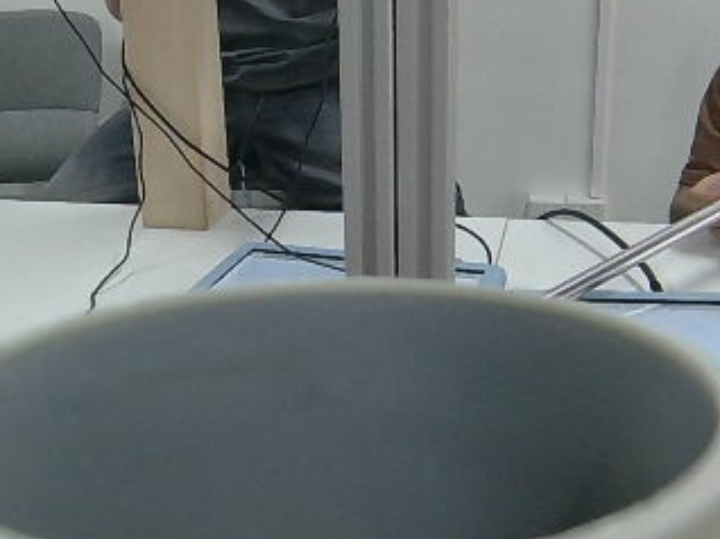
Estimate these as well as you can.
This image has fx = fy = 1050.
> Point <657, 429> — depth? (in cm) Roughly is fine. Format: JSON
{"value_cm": 14}
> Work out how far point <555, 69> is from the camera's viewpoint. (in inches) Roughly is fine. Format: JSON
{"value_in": 97}
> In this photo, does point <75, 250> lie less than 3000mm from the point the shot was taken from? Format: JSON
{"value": true}
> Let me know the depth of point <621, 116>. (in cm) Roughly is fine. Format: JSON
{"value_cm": 249}
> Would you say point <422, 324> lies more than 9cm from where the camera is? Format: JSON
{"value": true}
